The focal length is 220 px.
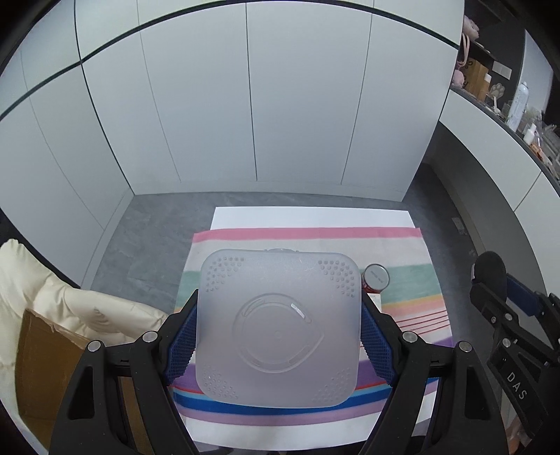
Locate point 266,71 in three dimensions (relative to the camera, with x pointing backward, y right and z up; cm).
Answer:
(-67.2, -4.8, 66.1)

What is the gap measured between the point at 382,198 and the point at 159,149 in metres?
1.335

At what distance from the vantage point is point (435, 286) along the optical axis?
0.405 m

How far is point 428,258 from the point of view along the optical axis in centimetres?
45.2

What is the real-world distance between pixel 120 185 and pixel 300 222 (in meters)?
1.260

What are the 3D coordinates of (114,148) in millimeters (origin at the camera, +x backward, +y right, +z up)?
(-932, -983, 533)

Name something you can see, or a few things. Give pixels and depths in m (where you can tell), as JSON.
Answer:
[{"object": "cream quilted cloth", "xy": [52, 297]}, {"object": "cardboard box", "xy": [46, 367]}, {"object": "striped cloth", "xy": [412, 280], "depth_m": 0.420}, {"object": "white table", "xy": [315, 216], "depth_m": 0.527}, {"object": "frosted translucent square box", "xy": [279, 328], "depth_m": 0.091}, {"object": "silver lid", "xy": [376, 278], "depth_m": 0.364}]

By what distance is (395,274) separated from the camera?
1.412 feet

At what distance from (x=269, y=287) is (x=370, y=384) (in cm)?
36.2

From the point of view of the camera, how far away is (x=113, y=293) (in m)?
0.839

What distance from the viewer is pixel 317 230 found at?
50.2 centimetres

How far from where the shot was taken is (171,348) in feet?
0.219

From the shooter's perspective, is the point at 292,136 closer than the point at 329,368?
No

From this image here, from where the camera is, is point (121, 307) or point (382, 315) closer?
point (382, 315)

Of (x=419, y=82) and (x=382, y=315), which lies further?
(x=419, y=82)

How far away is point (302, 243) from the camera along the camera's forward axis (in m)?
0.479

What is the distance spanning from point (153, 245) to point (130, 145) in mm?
600

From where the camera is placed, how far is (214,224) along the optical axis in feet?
1.676
